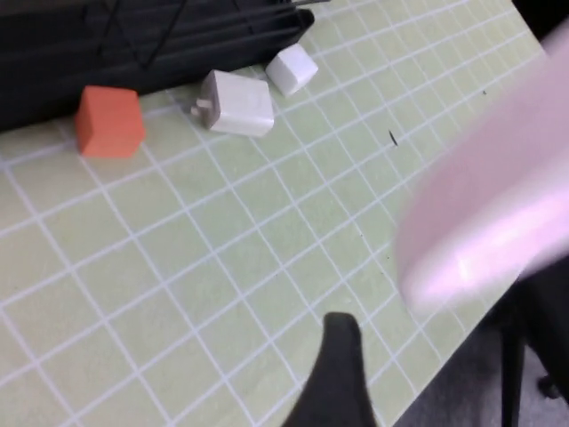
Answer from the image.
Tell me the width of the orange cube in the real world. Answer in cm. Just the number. 4.8
